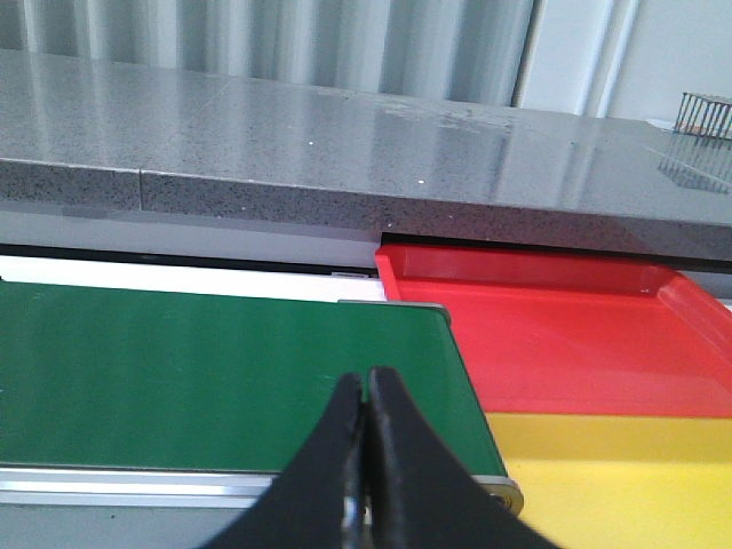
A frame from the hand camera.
For someone facing the lens head-on, which arm, right or left, would have to reach across their body to touch the yellow tray located at (606, 480)?
(A) left
(B) right
Answer:
(B) right
To hold on to the shallow red plastic tray located at (563, 334) for as long as possible while panning, which way should the camera go, left or right?
(A) right
(B) left
Answer:
(A) right
